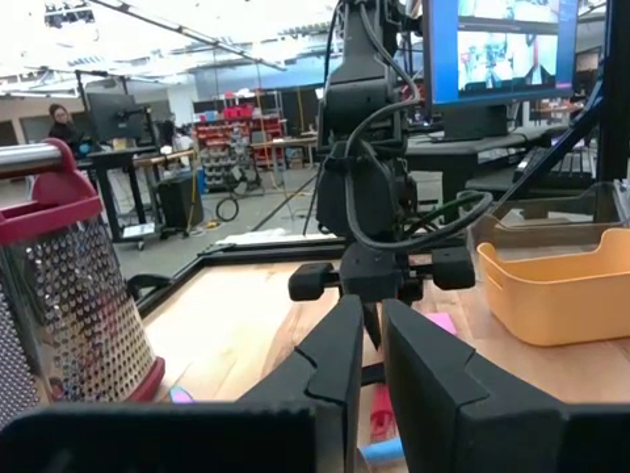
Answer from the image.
The range from the camera to the spot at column 475, row 158 is 105.2 cm.
The spot at column 229, row 292 has a depth from the camera of 73.2 cm.
The distance between the lens and the spot at column 478, row 133 is 114.1 cm.
The camera sees the spot at column 51, row 229 at a depth of 35.7 cm.
The spot at column 196, row 68 has a depth from the camera of 525.7 cm.
Measured from the camera, the spot at column 550, row 220 is 63.0 cm away.
